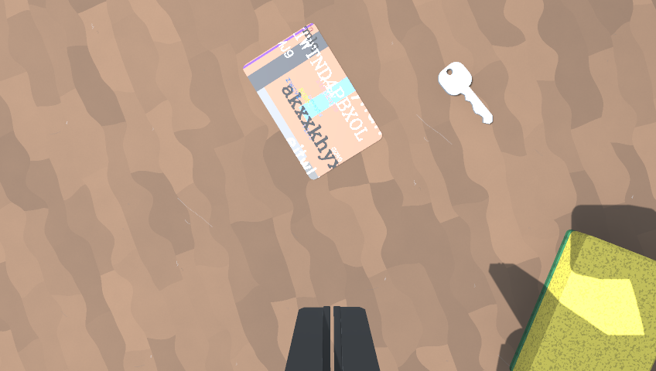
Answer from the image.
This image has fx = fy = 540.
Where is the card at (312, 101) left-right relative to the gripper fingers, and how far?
Looks like 11 millimetres to the left.

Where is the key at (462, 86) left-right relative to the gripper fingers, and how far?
Looks like 82 millimetres to the right.

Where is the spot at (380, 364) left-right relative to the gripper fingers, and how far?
Looks like 33 millimetres to the right.

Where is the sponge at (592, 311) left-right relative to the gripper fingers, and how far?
Looks like 152 millimetres to the right.

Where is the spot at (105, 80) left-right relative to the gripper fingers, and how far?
Looks like 146 millimetres to the left.

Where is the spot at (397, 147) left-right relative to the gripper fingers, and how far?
Looks like 43 millimetres to the right.

